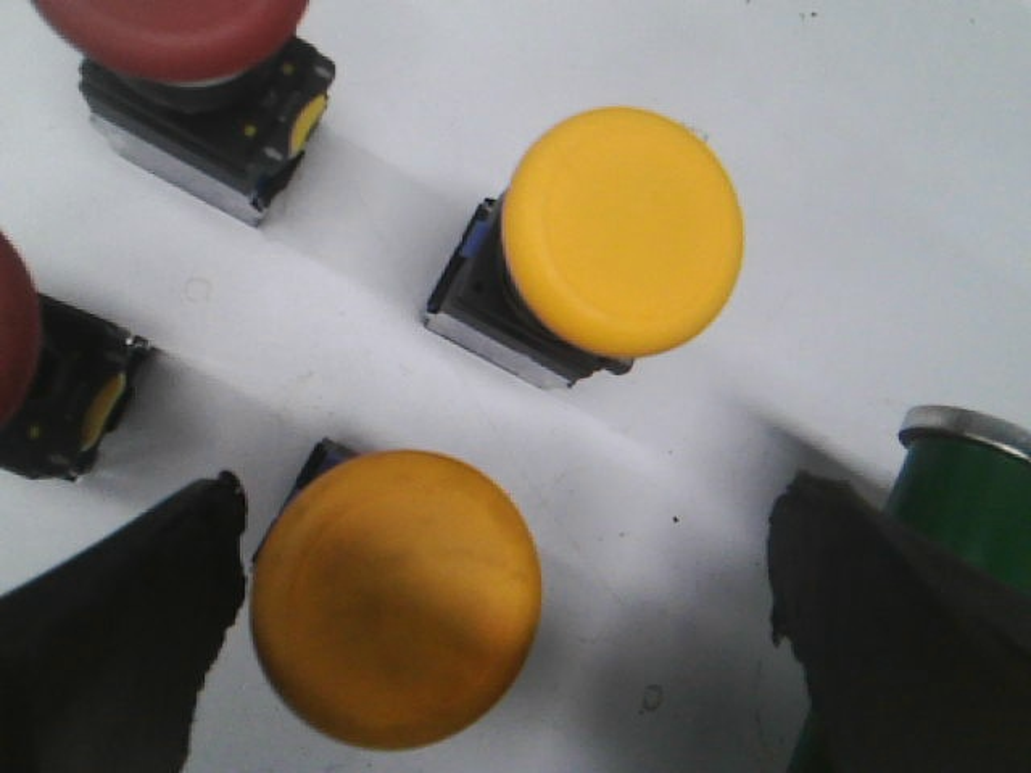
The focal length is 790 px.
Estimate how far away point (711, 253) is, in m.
0.122
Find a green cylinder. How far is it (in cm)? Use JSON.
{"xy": [959, 501], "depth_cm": 13.7}
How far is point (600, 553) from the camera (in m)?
0.190
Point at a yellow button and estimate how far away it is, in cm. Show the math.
Pixel: (395, 598)
Edge pixels: (252, 599), (540, 599)
Size in pixels = 540 - 252 = 288 px
Real size ≈ 3.8 cm
Depth = focal length * real size / size in pixels = 790 * 3.8 / 288 = 10.4 cm
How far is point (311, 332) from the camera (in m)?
0.179
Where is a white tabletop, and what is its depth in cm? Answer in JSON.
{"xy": [902, 145], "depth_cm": 22.7}
